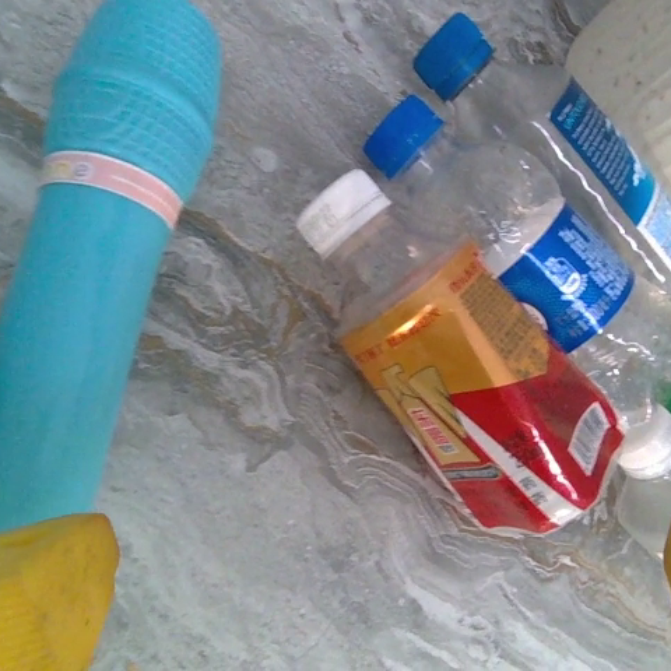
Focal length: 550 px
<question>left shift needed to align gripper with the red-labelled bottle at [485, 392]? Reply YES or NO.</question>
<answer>NO</answer>
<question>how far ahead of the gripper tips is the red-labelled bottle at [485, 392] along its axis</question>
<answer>7.4cm</answer>
